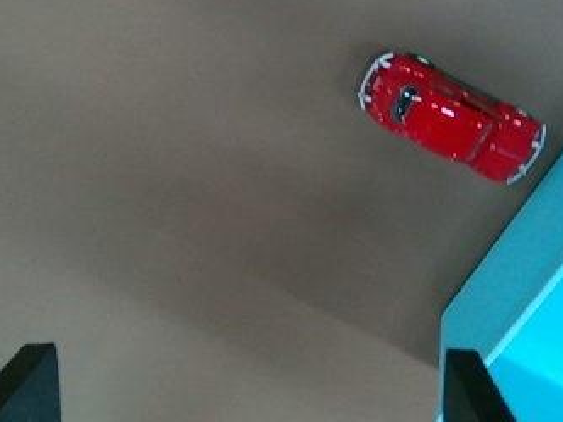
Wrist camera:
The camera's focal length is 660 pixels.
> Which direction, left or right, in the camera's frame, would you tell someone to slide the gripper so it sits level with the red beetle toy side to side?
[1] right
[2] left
1
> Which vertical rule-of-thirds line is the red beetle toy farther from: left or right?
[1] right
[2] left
2
